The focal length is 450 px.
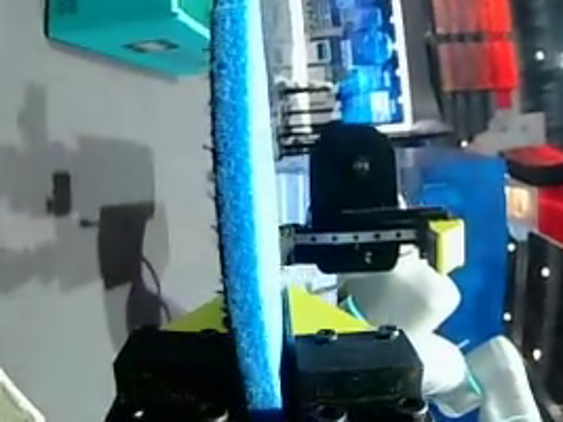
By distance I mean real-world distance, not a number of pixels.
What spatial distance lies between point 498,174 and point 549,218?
167.66 inches

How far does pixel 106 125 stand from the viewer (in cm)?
49.5

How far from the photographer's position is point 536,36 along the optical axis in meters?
5.595

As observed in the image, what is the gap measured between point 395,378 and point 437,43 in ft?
22.859

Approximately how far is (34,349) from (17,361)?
0.027 meters

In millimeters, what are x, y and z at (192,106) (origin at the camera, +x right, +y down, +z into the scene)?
(-166, -191, 804)

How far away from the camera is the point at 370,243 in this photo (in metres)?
0.318

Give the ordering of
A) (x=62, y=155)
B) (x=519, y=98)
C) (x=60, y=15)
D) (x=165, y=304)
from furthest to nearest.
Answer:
(x=519, y=98) → (x=165, y=304) → (x=62, y=155) → (x=60, y=15)

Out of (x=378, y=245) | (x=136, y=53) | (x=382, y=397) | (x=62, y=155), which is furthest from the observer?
(x=136, y=53)

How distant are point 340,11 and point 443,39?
65.08 inches

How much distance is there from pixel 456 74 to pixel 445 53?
36.4 cm

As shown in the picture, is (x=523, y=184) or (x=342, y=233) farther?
(x=523, y=184)

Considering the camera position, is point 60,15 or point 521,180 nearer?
point 60,15

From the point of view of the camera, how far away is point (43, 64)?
367mm

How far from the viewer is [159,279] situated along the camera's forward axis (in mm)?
642

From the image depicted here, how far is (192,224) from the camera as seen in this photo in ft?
2.612

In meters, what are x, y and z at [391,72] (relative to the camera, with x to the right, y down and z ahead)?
(1.650, -2.032, 6.311)

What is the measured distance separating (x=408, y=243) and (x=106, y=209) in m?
0.350

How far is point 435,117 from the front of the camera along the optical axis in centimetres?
643.8

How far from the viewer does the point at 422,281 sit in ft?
1.498

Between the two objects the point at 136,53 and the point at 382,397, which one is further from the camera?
the point at 136,53

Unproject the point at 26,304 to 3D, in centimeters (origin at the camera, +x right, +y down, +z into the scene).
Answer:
(-22.4, 9.3, 34.7)

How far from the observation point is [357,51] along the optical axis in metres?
6.294
